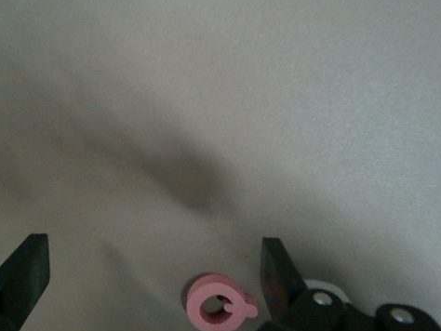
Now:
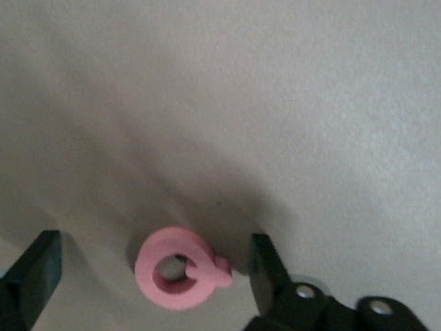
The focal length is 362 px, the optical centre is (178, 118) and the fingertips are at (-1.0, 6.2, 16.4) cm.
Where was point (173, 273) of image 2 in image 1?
[214, 308]
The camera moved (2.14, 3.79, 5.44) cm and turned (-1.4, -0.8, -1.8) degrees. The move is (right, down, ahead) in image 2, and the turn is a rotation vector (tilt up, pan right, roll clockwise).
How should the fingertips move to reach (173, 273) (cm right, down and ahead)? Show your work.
In image 1: (214, 308)
Lens distortion: small
Without the rotation = (214, 308) rotated by (1.4, 0.8, 1.8) degrees = (213, 298)
Parallax in x = 213 - 173 = 40 px
Pixels from centre = 213 - 178 = 35 px
Depth = (focal length * move right - pixels from centre * move ahead) / parallax = (362 * 2.14 - 35 * 5.44) / 40 = (774.68 - 190.4) / 40 = 584.28 / 40 = 14.6 cm
Right of the camera = (x - centre x) * depth / focal length = (173 - 178) * 14.6 / 362 = -0.2 cm
Down from the camera = (y - centre y) * depth / focal length = (273 - 118) * 14.6 / 362 = 6.3 cm
Offset = (right, down, depth) - fingertips = (-0.2, 6.3, 14.6) - (-1.0, 6.2, 16.4) = (0.8, 0.1, -1.8) cm
Between the fingers? yes
